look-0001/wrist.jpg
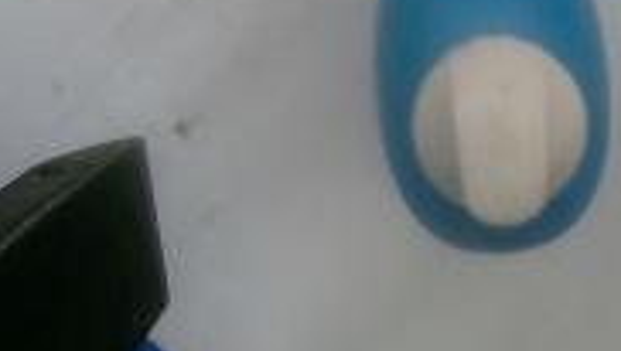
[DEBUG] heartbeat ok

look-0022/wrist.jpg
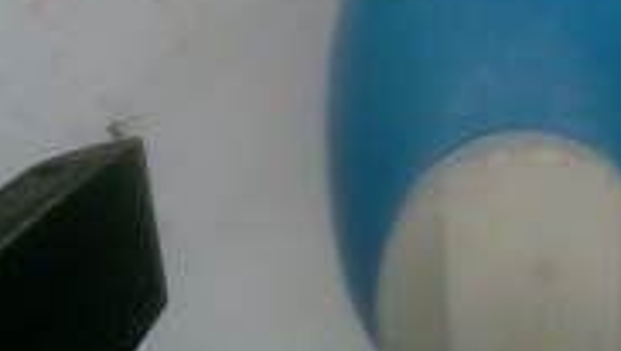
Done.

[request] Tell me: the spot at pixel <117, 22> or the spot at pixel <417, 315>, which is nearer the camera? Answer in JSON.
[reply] {"result": "spot at pixel <417, 315>"}
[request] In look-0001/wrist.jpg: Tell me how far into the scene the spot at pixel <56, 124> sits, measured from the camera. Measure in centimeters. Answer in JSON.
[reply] {"result_cm": 35.8}
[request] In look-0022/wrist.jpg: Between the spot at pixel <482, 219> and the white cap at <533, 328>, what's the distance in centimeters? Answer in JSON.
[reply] {"result_cm": 1.2}
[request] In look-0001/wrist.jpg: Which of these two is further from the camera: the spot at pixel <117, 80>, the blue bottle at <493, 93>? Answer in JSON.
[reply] {"result": "spot at pixel <117, 80>"}
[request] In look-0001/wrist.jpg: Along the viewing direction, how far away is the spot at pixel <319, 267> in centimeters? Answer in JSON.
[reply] {"result_cm": 34.8}
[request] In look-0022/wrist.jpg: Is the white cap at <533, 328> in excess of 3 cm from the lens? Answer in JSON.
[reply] {"result": true}
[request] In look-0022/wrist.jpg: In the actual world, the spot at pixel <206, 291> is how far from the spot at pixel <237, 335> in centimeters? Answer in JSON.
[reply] {"result_cm": 2.2}
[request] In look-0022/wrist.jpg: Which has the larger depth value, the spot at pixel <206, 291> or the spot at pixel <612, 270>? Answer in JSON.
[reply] {"result": "spot at pixel <206, 291>"}
